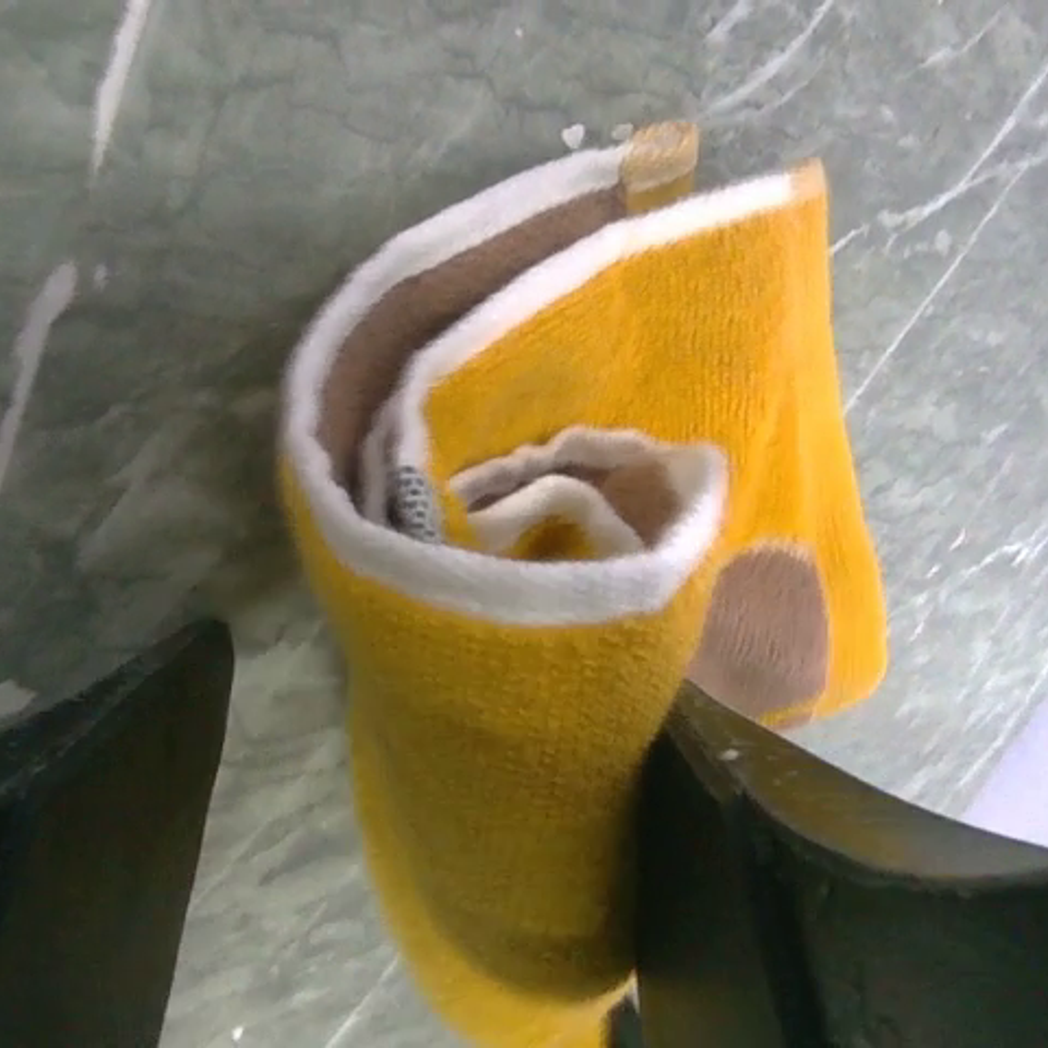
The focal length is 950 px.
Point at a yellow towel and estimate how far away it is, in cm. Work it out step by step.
Location: (575, 503)
Opposite edges: (530, 172), (631, 900)
Size in the image = √((631 - 530)² + (900 - 172)²) = 735 px
Physical size ≈ 10.5 cm
Distance from the camera = focal length × physical size / size in the image = 950 × 10.5 / 735 = 13.6 cm
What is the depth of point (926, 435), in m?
0.278
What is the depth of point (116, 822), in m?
0.099
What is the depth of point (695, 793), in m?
0.090
